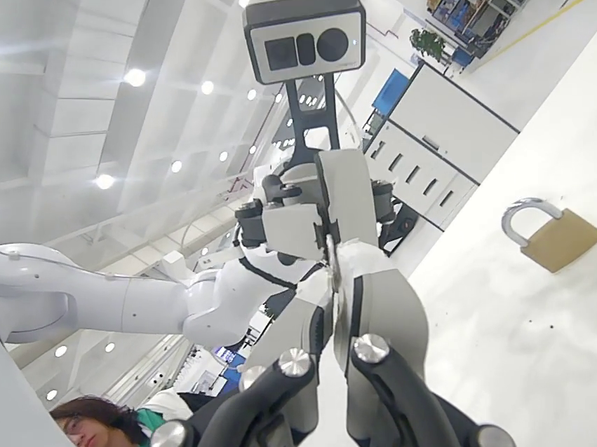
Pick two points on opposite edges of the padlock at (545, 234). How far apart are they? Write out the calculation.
Actual span ≈ 4.3 cm
Opposite edges: (530, 258), (563, 209)
Span in pixels = √((563 − 530)² + (258 − 209)²) = 59 px
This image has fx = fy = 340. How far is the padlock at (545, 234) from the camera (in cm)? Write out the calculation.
Distance from the camera = focal length × actual span ÷ span in pixels = 340 × 4.3 ÷ 59 = 24.8 cm
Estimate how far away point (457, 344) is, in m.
0.341
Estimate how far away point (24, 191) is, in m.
3.365
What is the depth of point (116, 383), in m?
5.507
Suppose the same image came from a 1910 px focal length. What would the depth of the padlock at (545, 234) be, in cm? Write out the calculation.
Distance from the camera = focal length × actual span ÷ span in pixels = 1910 × 4.3 ÷ 59 = 139.2 cm
